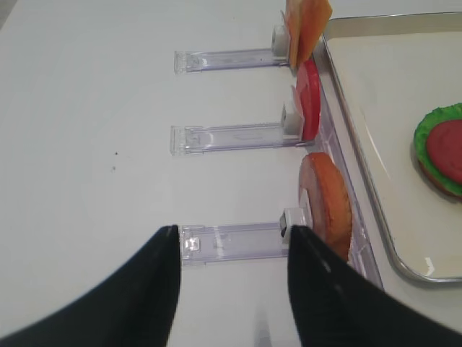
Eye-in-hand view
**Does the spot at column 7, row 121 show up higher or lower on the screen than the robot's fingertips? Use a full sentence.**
In the photo, the spot at column 7, row 121 appears higher than the robot's fingertips.

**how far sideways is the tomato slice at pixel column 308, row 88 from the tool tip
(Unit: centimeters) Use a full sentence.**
The sideways correction needed to align the end effector with the tomato slice at pixel column 308, row 88 is 7.6 cm to the right.

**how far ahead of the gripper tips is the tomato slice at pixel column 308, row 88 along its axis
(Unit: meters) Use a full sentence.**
Along the tool axis, the tomato slice at pixel column 308, row 88 sits beyond the tool tip by 0.241 m.

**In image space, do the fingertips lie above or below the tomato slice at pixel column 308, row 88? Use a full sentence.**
The fingertips appear below the tomato slice at pixel column 308, row 88 in the picture.

